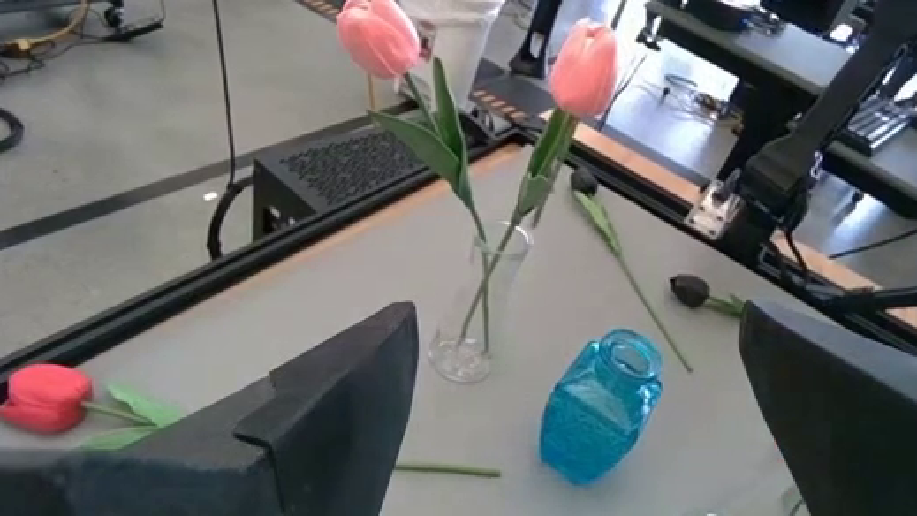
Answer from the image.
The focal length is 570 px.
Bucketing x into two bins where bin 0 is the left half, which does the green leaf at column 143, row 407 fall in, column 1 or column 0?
column 0

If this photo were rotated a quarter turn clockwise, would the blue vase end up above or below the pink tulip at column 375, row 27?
below

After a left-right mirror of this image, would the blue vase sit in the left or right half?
left

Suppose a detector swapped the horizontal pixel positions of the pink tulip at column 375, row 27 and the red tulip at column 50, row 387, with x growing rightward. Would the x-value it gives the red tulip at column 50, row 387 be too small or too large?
too large

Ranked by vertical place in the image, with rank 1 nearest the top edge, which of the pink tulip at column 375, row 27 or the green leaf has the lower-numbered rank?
the pink tulip

